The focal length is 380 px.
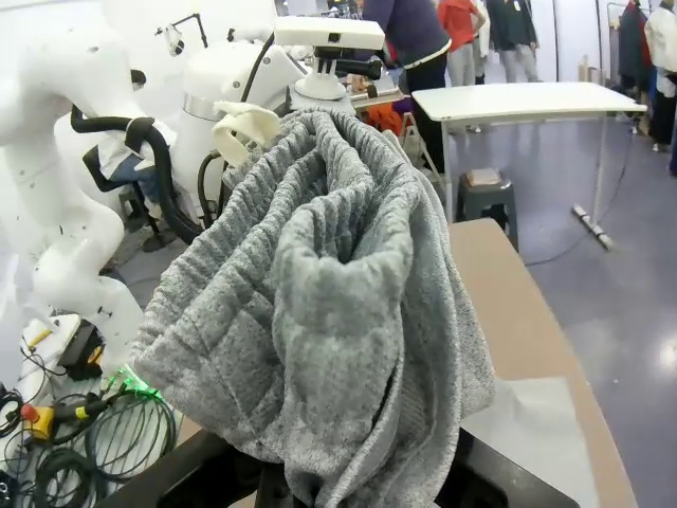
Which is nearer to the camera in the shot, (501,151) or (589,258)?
(589,258)

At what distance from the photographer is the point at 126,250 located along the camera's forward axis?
3.054m

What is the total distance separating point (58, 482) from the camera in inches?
22.35

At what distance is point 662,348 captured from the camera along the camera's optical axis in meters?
1.223

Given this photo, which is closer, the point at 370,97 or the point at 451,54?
the point at 370,97

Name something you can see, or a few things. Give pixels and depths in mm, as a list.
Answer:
- pants (328, 308): 72 mm

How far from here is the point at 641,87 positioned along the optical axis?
2.579 m

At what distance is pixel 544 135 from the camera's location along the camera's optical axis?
3.272m

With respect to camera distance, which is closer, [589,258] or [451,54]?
[589,258]

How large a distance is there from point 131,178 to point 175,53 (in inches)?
37.01

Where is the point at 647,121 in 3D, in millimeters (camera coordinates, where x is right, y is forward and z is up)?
(3004, 2655, 1401)

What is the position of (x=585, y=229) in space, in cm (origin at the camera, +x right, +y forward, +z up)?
(150.9, 200.6, 22.3)

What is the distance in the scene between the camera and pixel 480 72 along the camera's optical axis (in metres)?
3.351

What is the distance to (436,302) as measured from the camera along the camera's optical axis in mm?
85

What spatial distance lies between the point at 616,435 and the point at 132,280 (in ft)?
9.950

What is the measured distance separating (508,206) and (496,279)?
4.739 ft

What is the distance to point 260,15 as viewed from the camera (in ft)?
10.390

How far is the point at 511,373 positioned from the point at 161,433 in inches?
25.64
